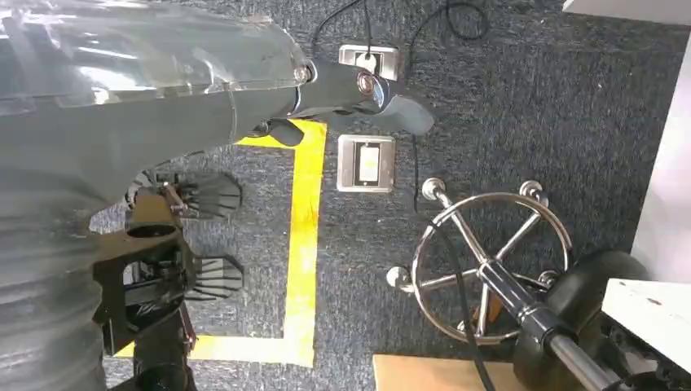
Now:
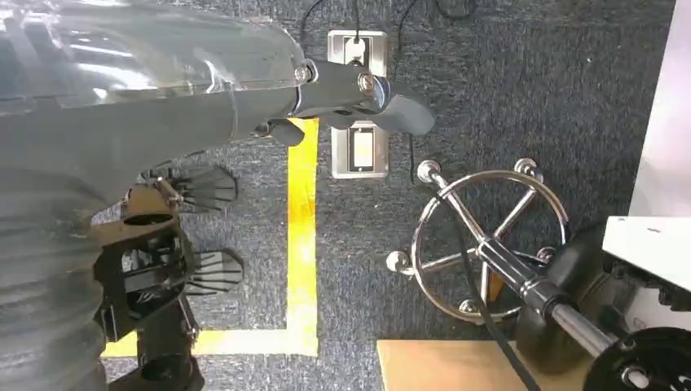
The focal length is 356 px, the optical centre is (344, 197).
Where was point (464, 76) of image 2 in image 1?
[474, 96]
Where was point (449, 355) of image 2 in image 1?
[444, 375]
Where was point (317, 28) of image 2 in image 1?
[329, 42]
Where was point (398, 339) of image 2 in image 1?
[394, 354]
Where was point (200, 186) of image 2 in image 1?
[205, 193]
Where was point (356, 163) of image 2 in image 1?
[361, 177]
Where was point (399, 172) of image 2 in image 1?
[404, 188]
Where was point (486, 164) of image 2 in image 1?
[492, 185]
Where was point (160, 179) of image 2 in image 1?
[166, 184]
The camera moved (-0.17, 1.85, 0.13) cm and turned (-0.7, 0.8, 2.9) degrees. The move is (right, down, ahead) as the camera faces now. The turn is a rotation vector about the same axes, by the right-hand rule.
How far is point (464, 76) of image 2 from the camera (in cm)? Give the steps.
In image 1: (474, 96)
Lens distortion: small
With the camera's turn undone = (474, 96) rotated by (0.7, -0.8, -2.9) degrees = (463, 85)
Parallax in y = 85 − 76 = 9 px, too small to triangulate
Estimated depth ≈ 71.2 cm
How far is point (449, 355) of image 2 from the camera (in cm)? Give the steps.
In image 1: (444, 375)
Lens distortion: small
With the camera's turn undone = (444, 375) rotated by (0.7, -0.8, -2.9) degrees = (447, 364)
Parallax in y = 364 − 355 = 9 px, too small to triangulate
Estimated depth ≈ 76.5 cm
